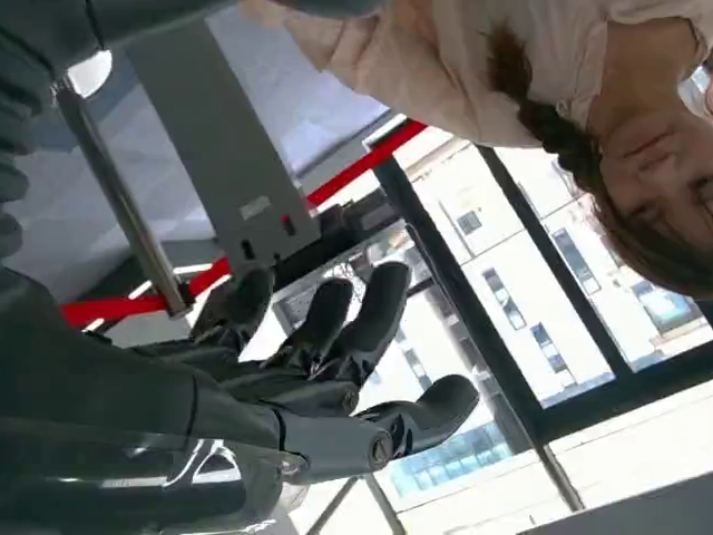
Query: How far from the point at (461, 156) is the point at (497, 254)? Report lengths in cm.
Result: 70.5 cm
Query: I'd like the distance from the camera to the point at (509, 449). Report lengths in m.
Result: 3.323 m
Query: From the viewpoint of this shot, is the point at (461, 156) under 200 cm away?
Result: nope
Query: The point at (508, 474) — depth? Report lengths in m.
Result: 3.336 m
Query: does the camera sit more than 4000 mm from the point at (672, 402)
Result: nope
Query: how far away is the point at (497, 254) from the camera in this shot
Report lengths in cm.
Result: 324.2 cm
